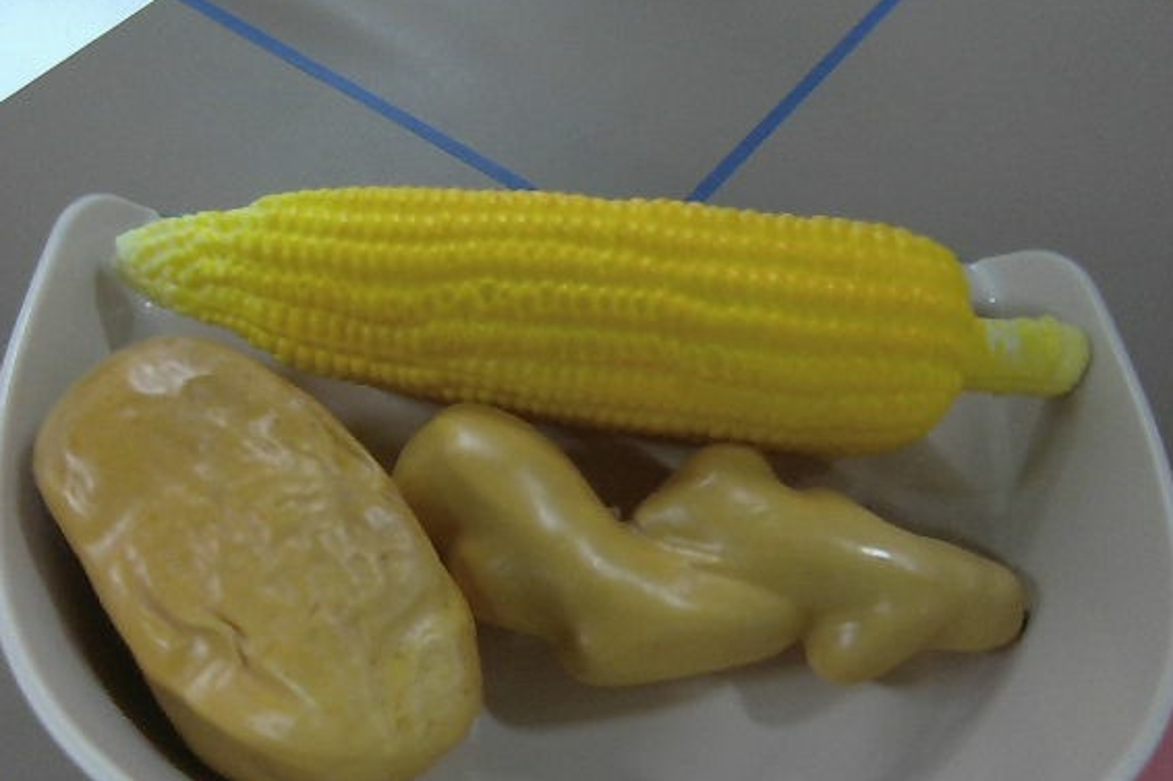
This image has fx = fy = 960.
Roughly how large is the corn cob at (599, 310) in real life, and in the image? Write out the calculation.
Real size ≈ 20.1 cm
Edges: (117, 257), (1085, 365)
Apparent size = sqrt((1085 - 117)^2 + (365 - 257)^2) = 974 px
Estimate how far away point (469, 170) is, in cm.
56.4
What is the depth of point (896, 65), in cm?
59.4
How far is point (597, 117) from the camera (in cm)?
58.3
